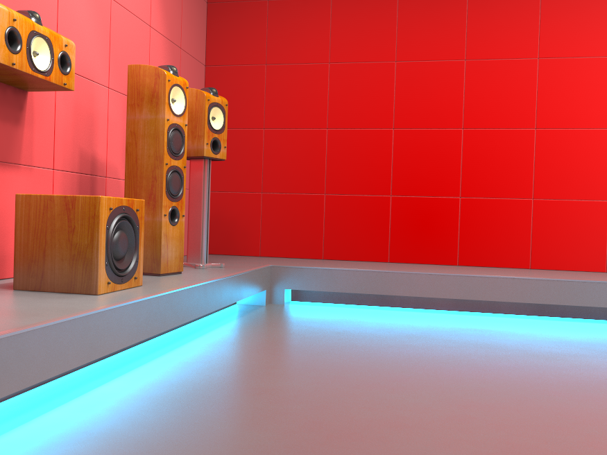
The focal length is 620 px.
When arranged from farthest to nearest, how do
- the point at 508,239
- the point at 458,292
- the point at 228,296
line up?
the point at 508,239 → the point at 458,292 → the point at 228,296

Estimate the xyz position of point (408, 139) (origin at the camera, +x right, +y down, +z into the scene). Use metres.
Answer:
(0.78, -0.66, 4.58)

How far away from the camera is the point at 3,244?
261cm

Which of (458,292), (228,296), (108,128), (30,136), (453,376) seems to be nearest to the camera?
(453,376)

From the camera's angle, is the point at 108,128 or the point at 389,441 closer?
the point at 389,441

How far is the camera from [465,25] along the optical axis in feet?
14.8

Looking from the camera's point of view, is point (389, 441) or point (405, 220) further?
point (405, 220)

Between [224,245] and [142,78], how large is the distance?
2.05 m

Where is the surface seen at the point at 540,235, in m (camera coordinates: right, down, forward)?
(1.68, 0.06, 4.41)

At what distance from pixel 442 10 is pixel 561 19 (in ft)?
2.71

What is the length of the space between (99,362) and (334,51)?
321 cm

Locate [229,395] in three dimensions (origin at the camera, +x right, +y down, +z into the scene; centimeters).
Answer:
(-23, 52, 188)

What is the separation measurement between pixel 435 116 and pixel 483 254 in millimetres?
1065

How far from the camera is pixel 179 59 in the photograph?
438cm

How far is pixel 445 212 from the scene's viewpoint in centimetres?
453

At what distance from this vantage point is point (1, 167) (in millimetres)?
2574

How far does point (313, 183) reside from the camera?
186 inches

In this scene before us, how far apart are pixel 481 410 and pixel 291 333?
127cm

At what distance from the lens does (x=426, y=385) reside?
82.0 inches

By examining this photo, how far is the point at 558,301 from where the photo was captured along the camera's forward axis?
11.9ft

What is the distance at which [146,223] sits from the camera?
3007 millimetres

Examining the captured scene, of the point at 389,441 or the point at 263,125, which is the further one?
the point at 263,125

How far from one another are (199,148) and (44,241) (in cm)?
141
